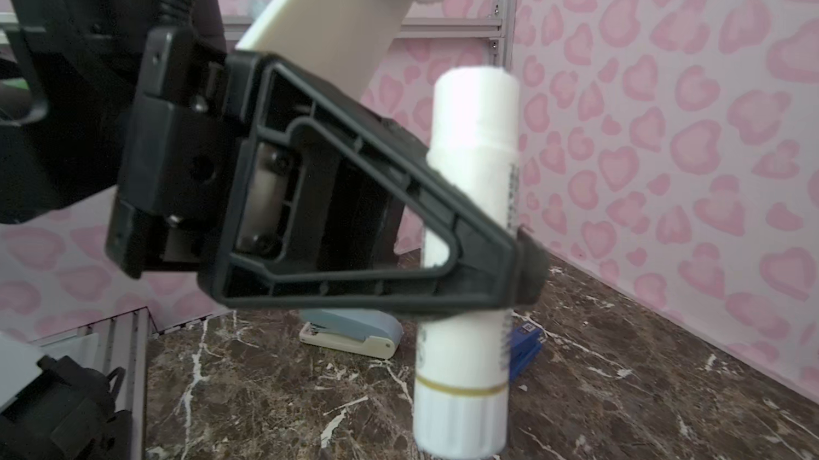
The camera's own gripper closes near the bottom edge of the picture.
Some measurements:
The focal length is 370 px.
| TCP correction for the white glue stick located at (465, 359) | right 0.4 inches, up 0.9 inches |
